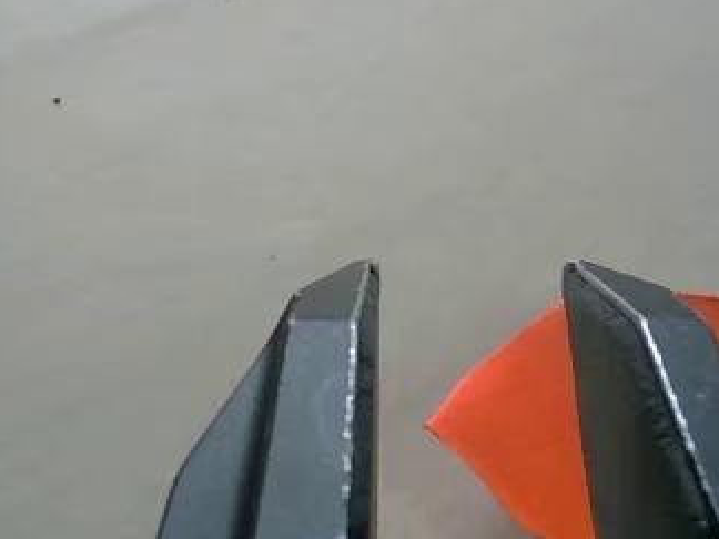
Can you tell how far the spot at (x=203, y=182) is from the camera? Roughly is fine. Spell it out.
one hundred sixty-nine millimetres
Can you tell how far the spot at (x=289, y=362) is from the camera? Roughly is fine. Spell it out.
seventy-four millimetres
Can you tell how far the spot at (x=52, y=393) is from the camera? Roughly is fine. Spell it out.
one hundred forty millimetres
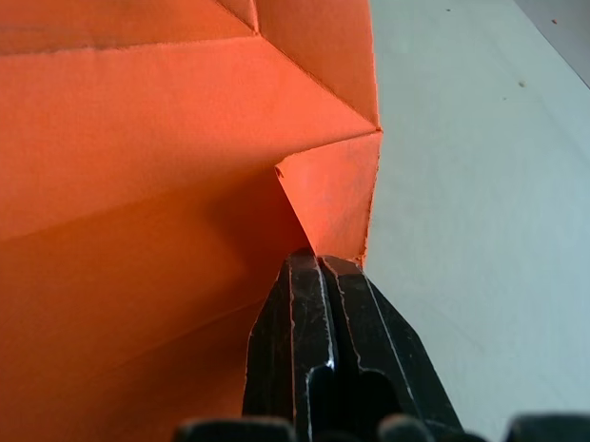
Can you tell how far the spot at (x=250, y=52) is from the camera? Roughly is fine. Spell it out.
one hundred thirty-four millimetres
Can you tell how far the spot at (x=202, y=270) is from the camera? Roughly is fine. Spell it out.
ninety-seven millimetres
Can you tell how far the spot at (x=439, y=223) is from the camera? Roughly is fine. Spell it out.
one hundred thirty-four millimetres
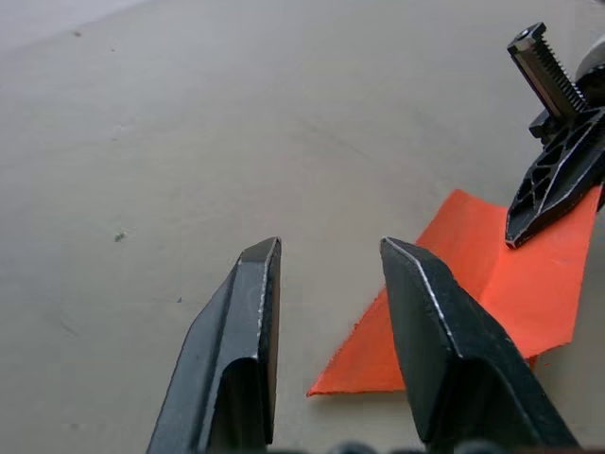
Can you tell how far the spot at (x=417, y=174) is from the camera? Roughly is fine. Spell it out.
two hundred twelve millimetres
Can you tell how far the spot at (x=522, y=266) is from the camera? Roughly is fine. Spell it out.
one hundred sixty-one millimetres
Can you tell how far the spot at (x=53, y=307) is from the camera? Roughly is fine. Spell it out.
one hundred twenty-eight millimetres
